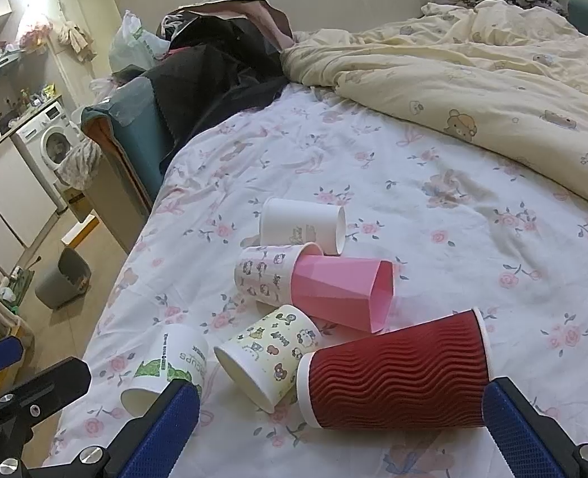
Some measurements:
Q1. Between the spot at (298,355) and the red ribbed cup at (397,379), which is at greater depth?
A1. spot at (298,355)

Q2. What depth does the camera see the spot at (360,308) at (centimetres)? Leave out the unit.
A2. 27.0

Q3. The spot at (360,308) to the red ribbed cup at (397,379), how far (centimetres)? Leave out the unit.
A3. 8.4

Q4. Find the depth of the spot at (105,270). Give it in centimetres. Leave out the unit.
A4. 143.7

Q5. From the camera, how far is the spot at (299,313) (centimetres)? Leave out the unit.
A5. 27.7

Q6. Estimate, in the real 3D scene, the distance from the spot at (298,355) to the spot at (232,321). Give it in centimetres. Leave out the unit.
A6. 11.6

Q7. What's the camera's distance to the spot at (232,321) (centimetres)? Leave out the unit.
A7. 35.3

